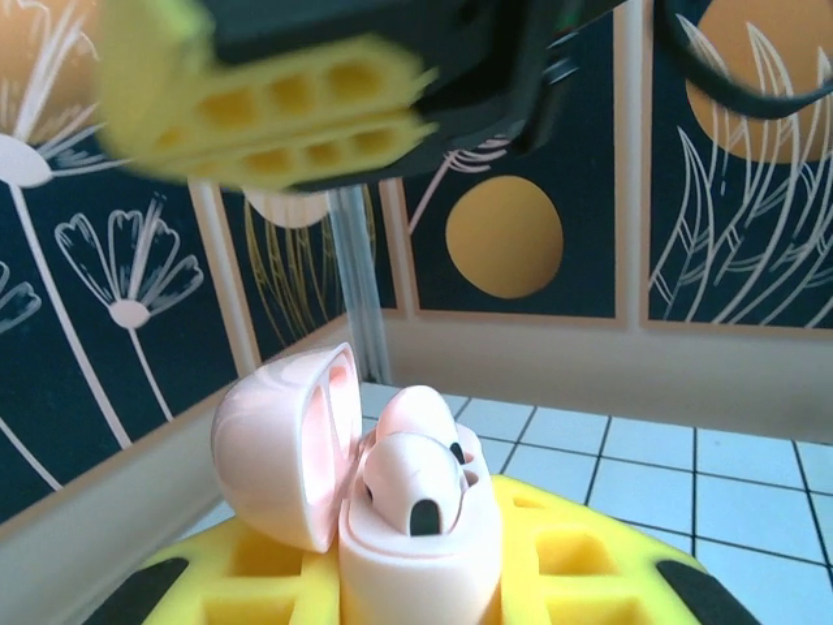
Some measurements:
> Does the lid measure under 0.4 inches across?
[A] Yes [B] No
B
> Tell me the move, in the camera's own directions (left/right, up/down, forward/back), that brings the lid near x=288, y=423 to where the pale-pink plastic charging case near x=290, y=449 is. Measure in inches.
Right by 0.0 inches; down by 0.1 inches; back by 0.1 inches
